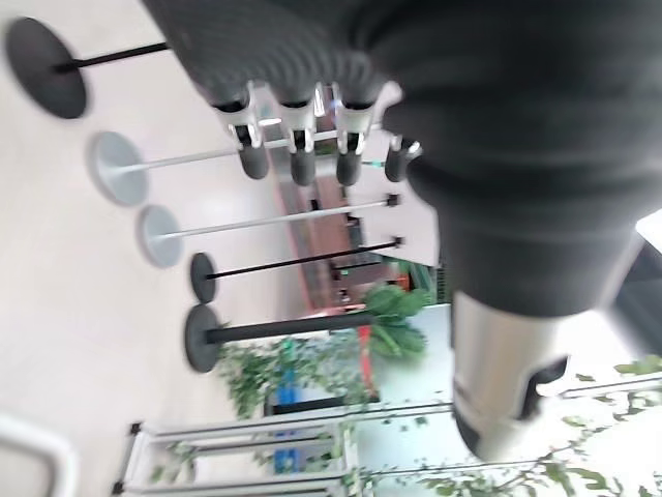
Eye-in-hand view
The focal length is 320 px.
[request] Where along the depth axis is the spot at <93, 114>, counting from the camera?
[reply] 100.2 centimeters
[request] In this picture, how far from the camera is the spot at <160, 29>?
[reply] 7.7 centimeters
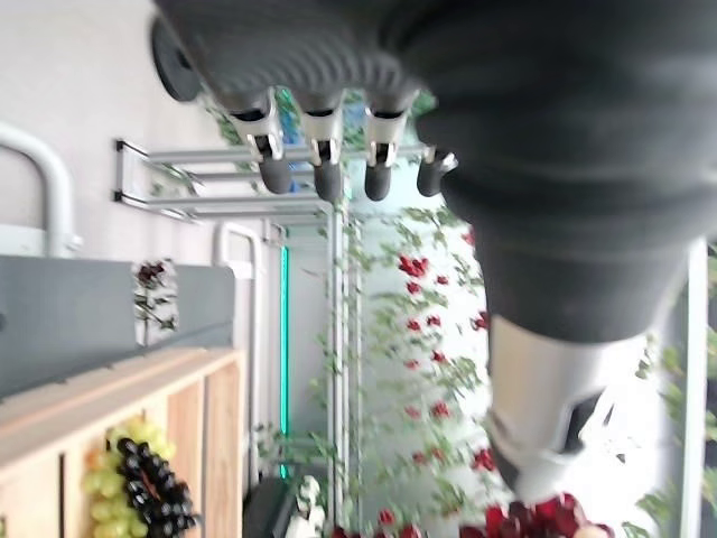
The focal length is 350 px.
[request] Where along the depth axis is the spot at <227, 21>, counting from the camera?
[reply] 7.2 centimeters
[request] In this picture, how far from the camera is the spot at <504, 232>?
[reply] 6.7 centimeters
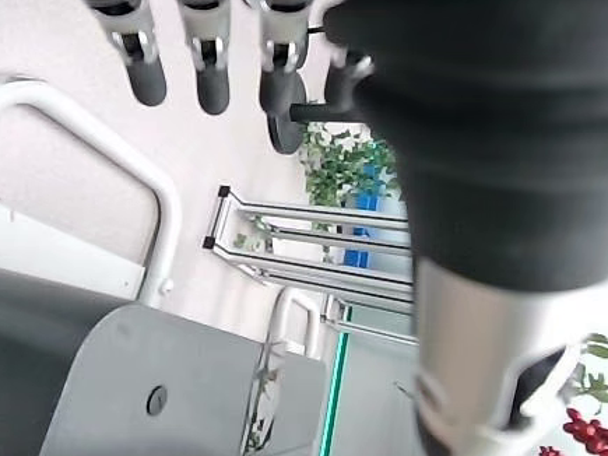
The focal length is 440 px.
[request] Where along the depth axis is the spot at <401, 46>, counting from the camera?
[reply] 6.5 centimeters
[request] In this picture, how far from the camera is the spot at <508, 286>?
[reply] 7.4 centimeters
